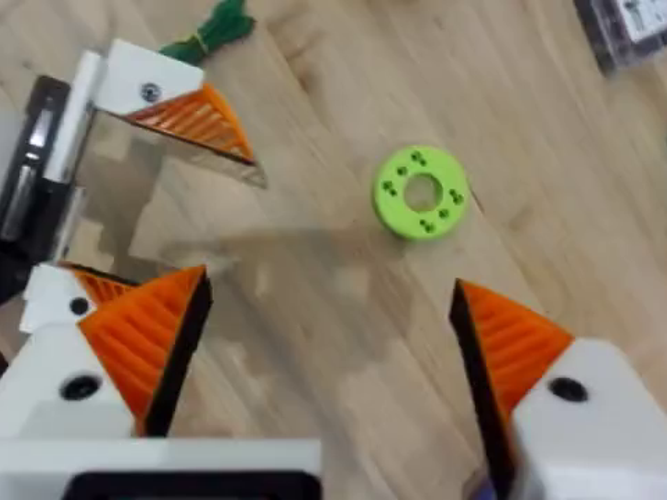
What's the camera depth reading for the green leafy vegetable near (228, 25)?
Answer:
0.442 m
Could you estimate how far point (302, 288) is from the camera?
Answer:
0.486 m
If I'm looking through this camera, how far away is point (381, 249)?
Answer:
0.494 m
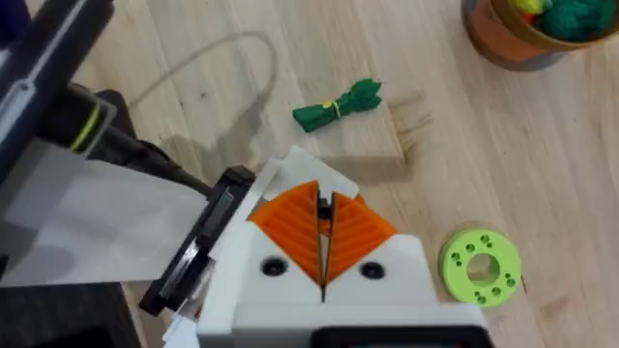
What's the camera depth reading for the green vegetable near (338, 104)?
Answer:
0.387 m
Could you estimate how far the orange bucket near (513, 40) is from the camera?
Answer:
0.346 m
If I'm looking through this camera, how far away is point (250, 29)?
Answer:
0.408 m
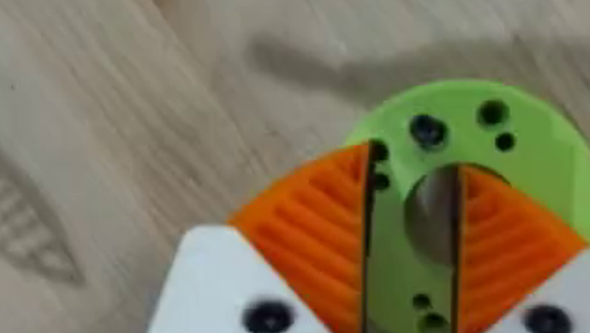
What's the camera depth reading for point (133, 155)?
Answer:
0.249 m
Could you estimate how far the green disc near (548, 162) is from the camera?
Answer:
0.183 m
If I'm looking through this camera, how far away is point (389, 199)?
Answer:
0.185 m
